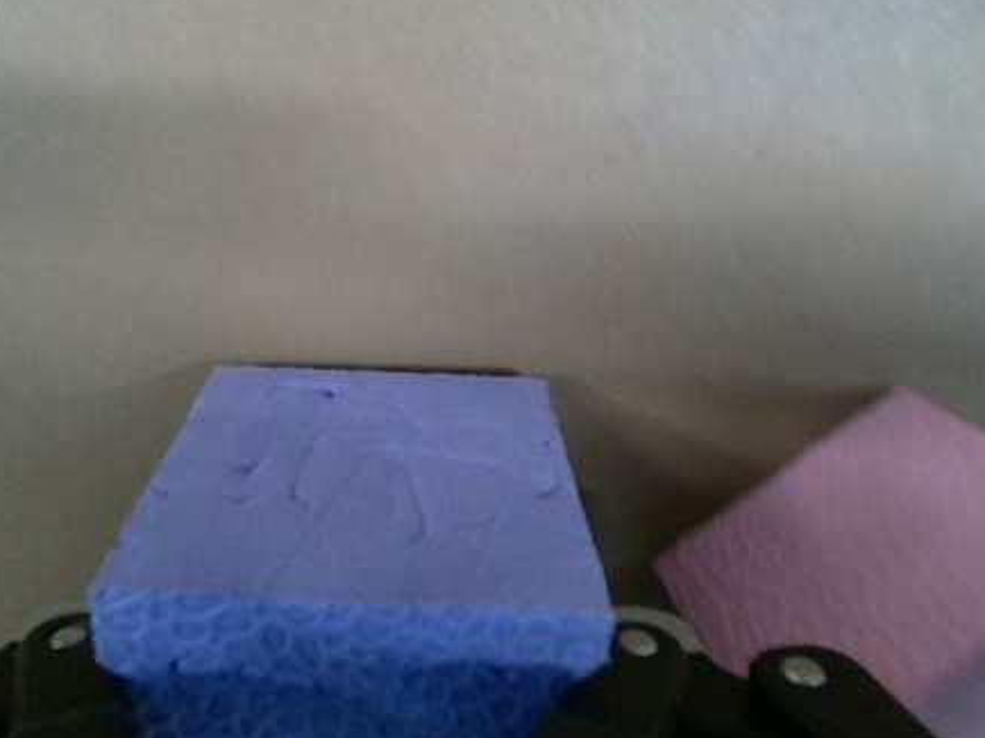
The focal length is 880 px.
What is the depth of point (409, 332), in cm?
16.0
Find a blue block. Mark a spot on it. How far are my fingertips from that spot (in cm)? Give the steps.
Where the fingertips would meet: at (374, 583), depth: about 16.4 cm
Blue block: at (348, 591), depth: about 9.7 cm
Forward = object depth - fingertip depth = 9.7 - 16.4 = -6.7 cm
Right of the fingertips: about 0.1 cm
Down from the fingertips: about -2.5 cm
Straight-line distance = sqrt(forward^2 + right^2 + down^2) = sqrt((-6.7)^2 + 0.1^2 + (-2.5)^2) = 7.2 cm
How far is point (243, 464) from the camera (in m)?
0.121
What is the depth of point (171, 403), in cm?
16.0
